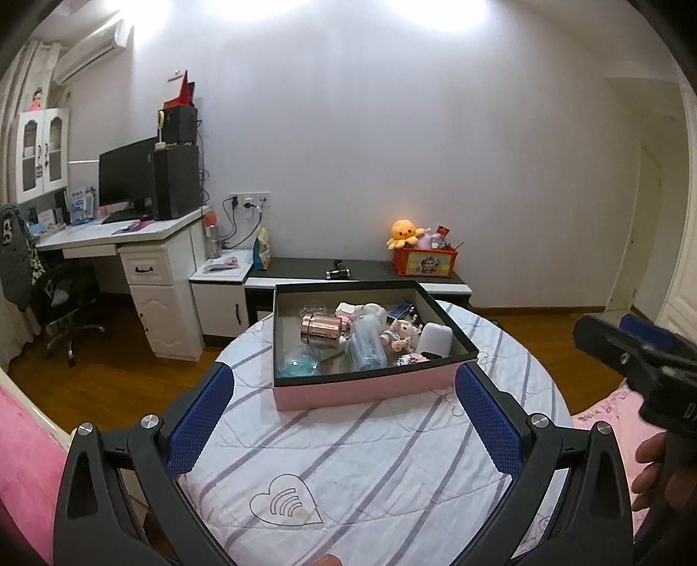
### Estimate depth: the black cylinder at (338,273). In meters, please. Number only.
1.336

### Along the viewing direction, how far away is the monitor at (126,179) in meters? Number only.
1.112

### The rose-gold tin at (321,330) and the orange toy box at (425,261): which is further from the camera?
orange toy box

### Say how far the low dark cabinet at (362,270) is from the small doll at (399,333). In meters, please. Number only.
1.065

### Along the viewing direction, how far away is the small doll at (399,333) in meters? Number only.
0.410

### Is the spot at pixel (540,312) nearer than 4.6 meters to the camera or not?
yes

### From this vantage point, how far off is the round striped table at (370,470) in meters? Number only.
0.235

